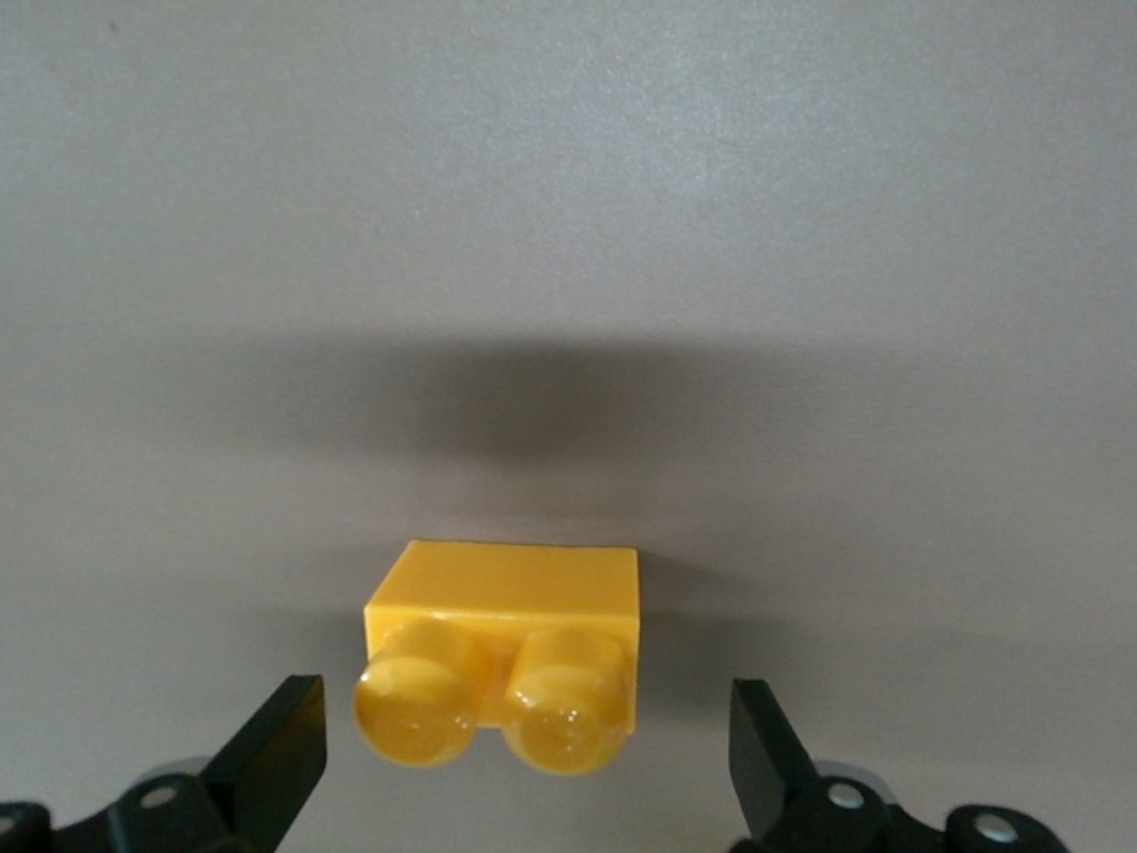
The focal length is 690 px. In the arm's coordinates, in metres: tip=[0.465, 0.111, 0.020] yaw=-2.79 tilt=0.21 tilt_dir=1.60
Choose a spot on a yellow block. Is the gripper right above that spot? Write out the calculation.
Yellow block: at (510, 638)
Where the gripper would land: (530, 694)
Offset right in the image ≈ -0.005 m
Offset up in the image ≈ 0.017 m
Image right, in the arm's axes = (cos(yaw), sin(yaw)) = (cos(-2.79), sin(-2.79)) = (-0.939, -0.344)
Image up, in the arm's axes = (-sin(yaw), cos(yaw)) = (0.344, -0.939)
Move = offset right * image right + offset up * image up = -0.005 * (-0.939, -0.344) + 0.017 * (0.344, -0.939) = (0.011, -0.014) m
Goal = tip + move = (0.465, 0.111) + (0.011, -0.014) = (0.476, 0.097) m
Length of the move = sqrt(0.011^2 + (-0.014)^2) = 0.018 m
Lined up (within 0.02 m)? 0.018 < 0.02, so yes
